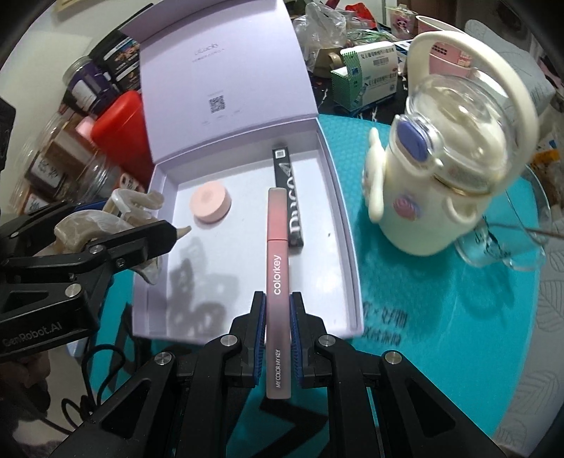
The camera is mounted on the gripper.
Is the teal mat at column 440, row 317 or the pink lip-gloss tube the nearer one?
the pink lip-gloss tube
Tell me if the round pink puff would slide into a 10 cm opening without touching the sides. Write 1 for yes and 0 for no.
1
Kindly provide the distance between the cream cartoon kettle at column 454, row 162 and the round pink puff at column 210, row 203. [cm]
23.9 cm
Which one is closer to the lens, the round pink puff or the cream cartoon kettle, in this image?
the cream cartoon kettle
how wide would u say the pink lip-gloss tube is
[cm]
1.3 cm
